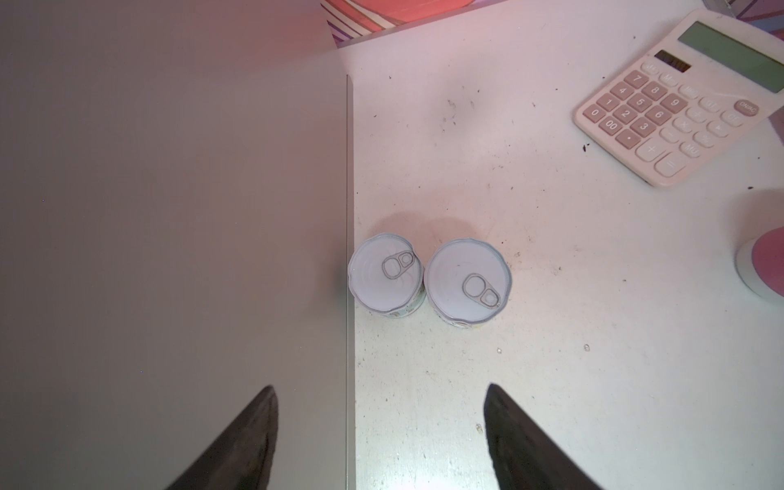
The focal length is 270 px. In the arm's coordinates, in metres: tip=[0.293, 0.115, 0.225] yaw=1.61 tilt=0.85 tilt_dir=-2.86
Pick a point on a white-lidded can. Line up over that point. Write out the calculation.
White-lidded can: pixel (466, 274)
Spot straight below the gripper: (426, 367)
Error right in the picture ~ 0.046 m
Error up in the picture ~ 0.076 m
Picture right, in the arm's axes = (cos(yaw), sin(yaw)) = (cos(1.61), sin(1.61)) = (-0.039, 0.999)
Picture up, in the arm's axes = (-sin(yaw), cos(yaw)) = (-0.999, -0.039)
Move = error right * picture right + error up * picture up = 0.046 * (-0.039, 0.999) + 0.076 * (-0.999, -0.039) = (-0.078, 0.043) m
Goal = tip + move = (0.293, 0.115) + (-0.078, 0.043) = (0.215, 0.158) m
Distance to move = sqrt((-0.078)**2 + 0.043**2) = 0.089 m
Lined up already (within 0.02 m)? 0.089 >= 0.02, so no
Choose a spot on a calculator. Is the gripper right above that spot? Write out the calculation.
Calculator: pixel (690, 97)
Spot straight below the gripper: (426, 367)
Error right in the picture ~ 0.283 m
Error up in the picture ~ 0.240 m
Picture right, in the arm's axes = (cos(yaw), sin(yaw)) = (cos(1.61), sin(1.61)) = (-0.039, 0.999)
Picture up, in the arm's axes = (-sin(yaw), cos(yaw)) = (-0.999, -0.039)
Move = error right * picture right + error up * picture up = 0.283 * (-0.039, 0.999) + 0.240 * (-0.999, -0.039) = (-0.251, 0.273) m
Goal = tip + move = (0.293, 0.115) + (-0.251, 0.273) = (0.042, 0.388) m
Distance to move = sqrt((-0.251)**2 + 0.273**2) = 0.371 m
Lined up (within 0.02 m)? 0.371 >= 0.02, so no
